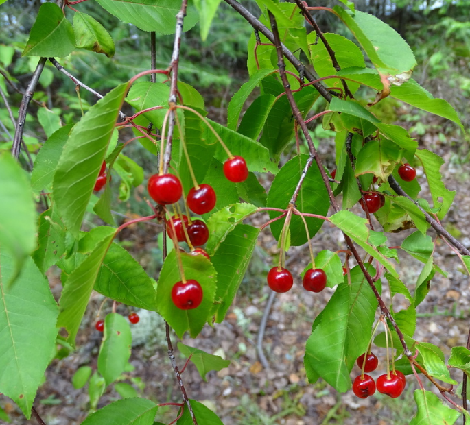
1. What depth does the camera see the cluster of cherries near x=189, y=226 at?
Close to 16.4 cm.
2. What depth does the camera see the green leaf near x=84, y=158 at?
Close to 14.4 cm.
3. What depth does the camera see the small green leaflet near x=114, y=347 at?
Close to 33.2 cm.
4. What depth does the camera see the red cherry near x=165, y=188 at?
Close to 13.6 cm.
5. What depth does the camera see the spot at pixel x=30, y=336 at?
Close to 17.0 cm.
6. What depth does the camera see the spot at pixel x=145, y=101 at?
Close to 20.6 cm.
